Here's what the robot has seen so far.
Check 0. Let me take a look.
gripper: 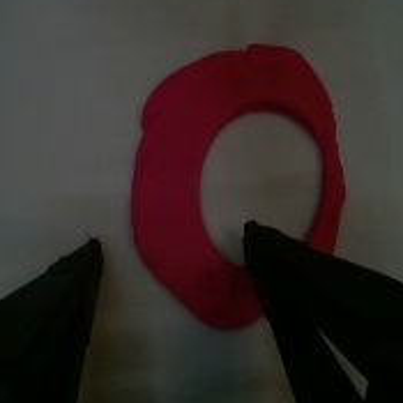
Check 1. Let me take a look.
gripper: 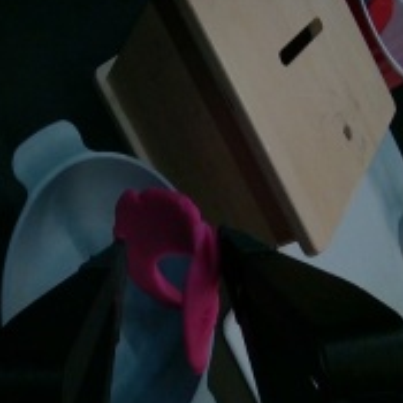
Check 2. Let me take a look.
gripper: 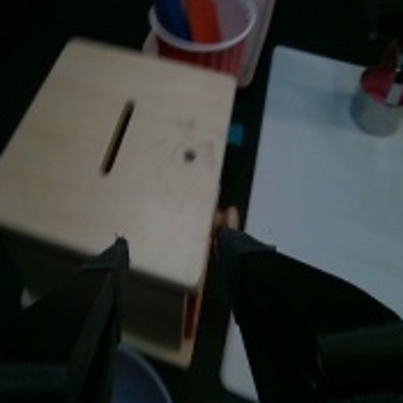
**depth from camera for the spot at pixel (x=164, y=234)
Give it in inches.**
9.1

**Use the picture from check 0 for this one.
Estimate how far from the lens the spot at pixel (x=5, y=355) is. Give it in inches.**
2.8

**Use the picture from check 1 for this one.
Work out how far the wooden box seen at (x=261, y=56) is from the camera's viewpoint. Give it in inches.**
8.6

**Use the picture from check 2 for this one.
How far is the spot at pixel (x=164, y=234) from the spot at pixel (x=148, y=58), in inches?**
5.6

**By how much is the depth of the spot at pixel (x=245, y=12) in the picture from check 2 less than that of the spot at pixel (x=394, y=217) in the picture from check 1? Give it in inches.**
4.3

